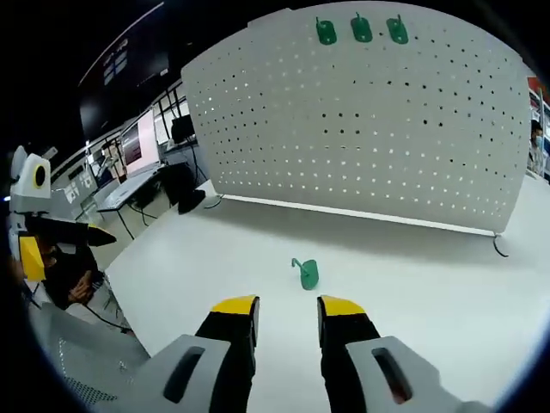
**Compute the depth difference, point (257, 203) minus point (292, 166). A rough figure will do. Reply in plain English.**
Something like 94mm.

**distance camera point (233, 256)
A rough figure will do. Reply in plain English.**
Depth: 291mm.

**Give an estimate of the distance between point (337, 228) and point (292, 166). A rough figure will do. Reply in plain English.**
roughly 136mm

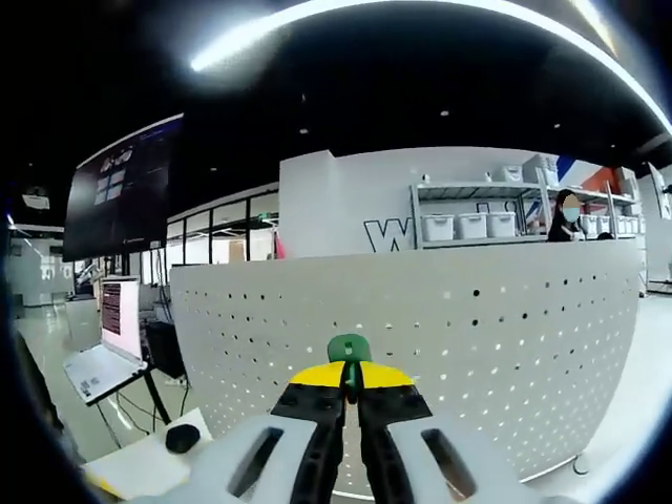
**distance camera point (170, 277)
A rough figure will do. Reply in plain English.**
Depth: 280mm.

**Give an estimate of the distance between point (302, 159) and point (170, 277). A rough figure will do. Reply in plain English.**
roughly 2897mm

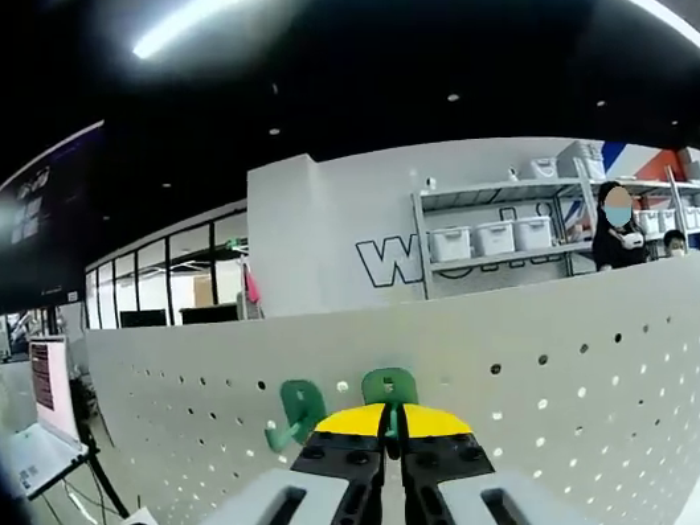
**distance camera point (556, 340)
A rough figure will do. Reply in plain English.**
Depth: 108mm.

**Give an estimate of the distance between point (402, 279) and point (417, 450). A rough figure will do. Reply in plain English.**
roughly 2592mm

